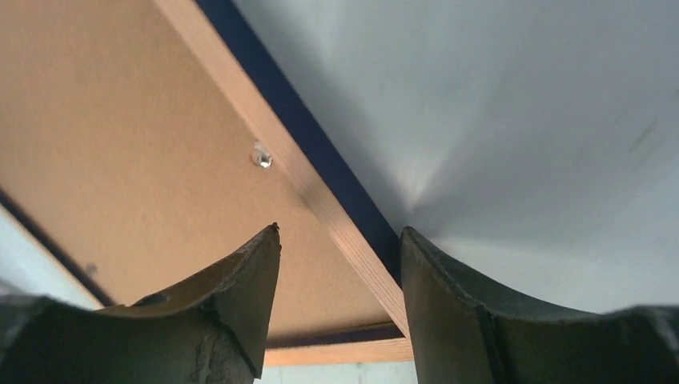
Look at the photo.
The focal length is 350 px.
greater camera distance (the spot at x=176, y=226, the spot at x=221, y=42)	The spot at x=176, y=226
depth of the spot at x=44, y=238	34.1 cm
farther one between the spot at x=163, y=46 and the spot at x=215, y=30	The spot at x=163, y=46
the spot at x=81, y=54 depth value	17.1 cm
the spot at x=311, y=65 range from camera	12.3 cm
